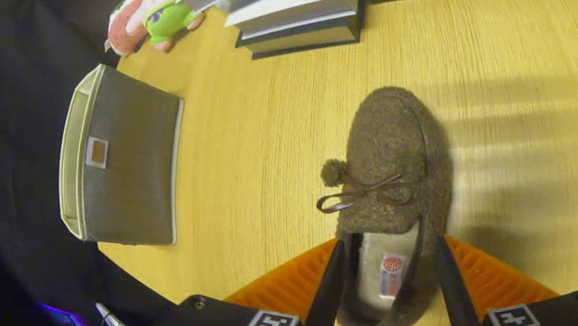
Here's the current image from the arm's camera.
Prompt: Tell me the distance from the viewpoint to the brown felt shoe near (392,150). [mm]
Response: 198

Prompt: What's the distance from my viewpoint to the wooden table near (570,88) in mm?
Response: 161

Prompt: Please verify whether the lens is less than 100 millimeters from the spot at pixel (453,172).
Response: no

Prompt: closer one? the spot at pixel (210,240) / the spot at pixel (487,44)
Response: spot at pixel (487,44)

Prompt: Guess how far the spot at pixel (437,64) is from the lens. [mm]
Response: 245

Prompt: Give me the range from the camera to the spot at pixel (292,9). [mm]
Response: 279

